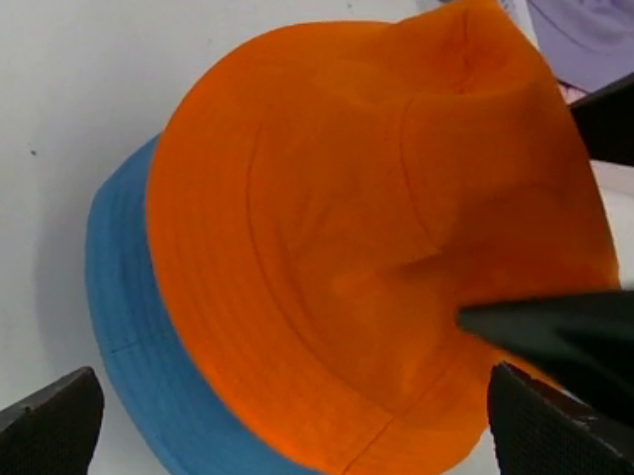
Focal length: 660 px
Q: The gripper stays where it is. In which sideways direction in the picture should the orange hat at x=359, y=181 be moved to line up with it?
A: Left
Q: in the image, relative to the blue hat at x=213, y=455, is the orange hat at x=359, y=181 left or right?
A: Right
Q: Along the gripper's pointing axis, does a displacement of 230 millimeters leave the fingertips short of the plane level with the orange hat at x=359, y=181? Answer yes or no.
A: No
Q: If the blue hat at x=213, y=455 is your reference, is the orange hat at x=359, y=181 up or down in this image?
A: Up
